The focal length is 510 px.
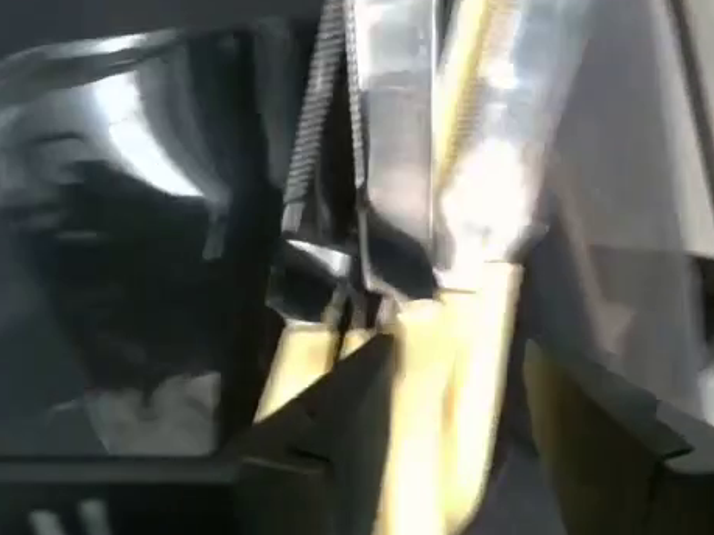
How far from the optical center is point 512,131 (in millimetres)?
99

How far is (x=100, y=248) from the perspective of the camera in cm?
14.5

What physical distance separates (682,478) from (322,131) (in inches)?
3.10

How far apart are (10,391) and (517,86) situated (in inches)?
5.77

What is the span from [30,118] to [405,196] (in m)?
0.104

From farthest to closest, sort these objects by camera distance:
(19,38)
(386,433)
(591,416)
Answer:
1. (19,38)
2. (386,433)
3. (591,416)

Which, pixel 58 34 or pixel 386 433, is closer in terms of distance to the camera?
pixel 386 433

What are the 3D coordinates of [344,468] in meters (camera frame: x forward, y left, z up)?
(0.062, 0.001, -0.025)

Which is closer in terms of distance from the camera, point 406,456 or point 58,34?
point 406,456

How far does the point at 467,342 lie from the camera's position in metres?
0.104

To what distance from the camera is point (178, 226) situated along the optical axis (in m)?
0.151

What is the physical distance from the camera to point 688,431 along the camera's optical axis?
6.0cm

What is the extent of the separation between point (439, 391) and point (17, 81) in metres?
0.130

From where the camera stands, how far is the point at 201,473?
1.43 inches

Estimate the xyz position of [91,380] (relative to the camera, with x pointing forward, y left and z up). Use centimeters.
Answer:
(14.7, 7.2, -3.1)

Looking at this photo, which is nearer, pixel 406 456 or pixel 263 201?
pixel 406 456

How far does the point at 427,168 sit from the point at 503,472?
4.75 inches

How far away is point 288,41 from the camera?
15.9 centimetres

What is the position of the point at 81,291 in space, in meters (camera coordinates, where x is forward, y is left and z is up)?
(0.144, 0.074, -0.007)

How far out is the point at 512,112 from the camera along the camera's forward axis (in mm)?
98

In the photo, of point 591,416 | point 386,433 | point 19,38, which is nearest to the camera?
point 591,416

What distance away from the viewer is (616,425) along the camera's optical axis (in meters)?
0.063

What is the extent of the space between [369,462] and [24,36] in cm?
13.6
